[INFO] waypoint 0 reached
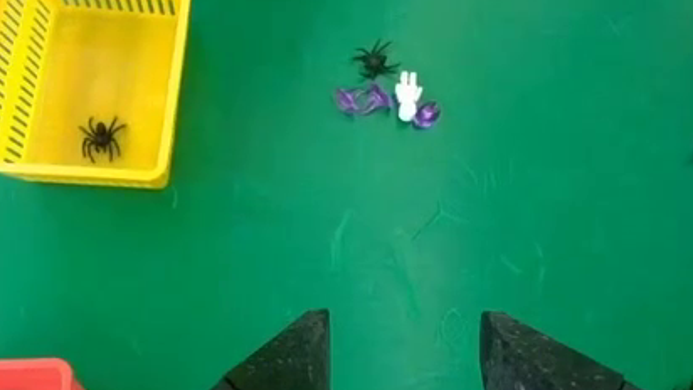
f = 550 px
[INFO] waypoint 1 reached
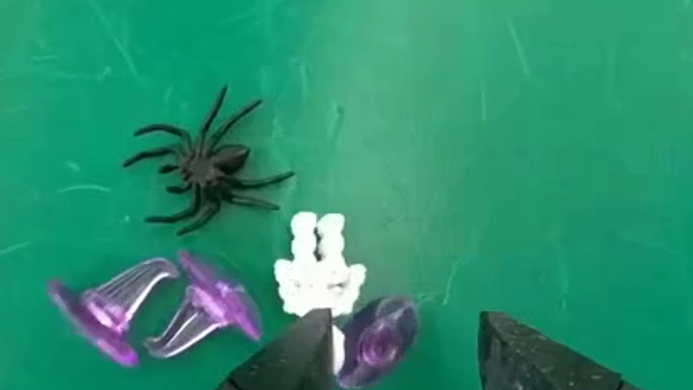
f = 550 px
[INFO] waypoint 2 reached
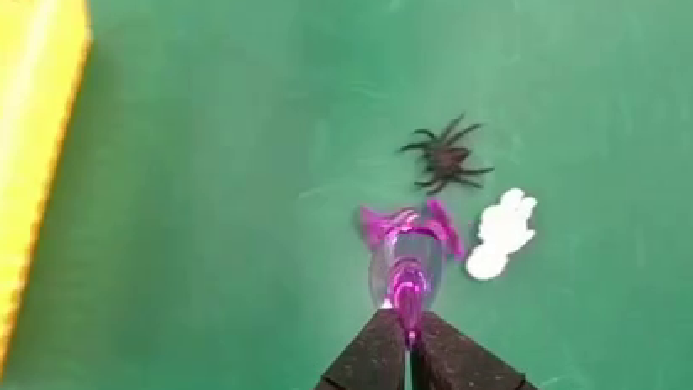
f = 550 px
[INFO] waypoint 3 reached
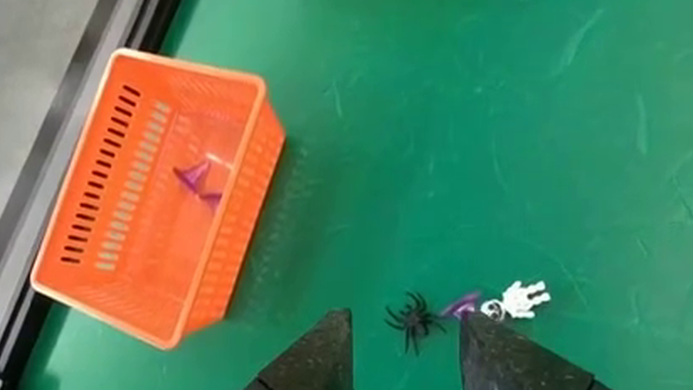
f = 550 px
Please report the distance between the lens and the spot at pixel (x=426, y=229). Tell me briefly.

About 0.31 m.

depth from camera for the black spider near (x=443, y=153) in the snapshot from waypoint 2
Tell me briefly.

0.21 m or so.

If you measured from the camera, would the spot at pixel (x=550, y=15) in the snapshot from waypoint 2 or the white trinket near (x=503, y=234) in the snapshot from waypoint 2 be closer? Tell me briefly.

Looks like the white trinket near (x=503, y=234) in the snapshot from waypoint 2.

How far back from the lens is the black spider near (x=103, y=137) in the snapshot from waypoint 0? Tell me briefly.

0.36 m, roughly.

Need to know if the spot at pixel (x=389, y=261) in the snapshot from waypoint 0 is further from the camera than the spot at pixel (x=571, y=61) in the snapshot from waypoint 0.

no

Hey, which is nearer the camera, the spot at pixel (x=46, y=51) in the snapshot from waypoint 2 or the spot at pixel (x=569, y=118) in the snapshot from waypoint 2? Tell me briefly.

The spot at pixel (x=46, y=51) in the snapshot from waypoint 2 is nearer the lens.

